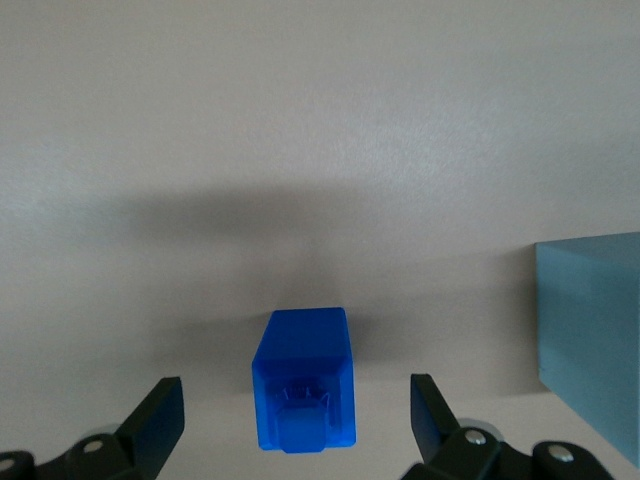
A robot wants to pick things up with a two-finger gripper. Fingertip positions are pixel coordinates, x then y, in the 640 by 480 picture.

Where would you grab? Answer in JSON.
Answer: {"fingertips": [[236, 390], [373, 385]]}

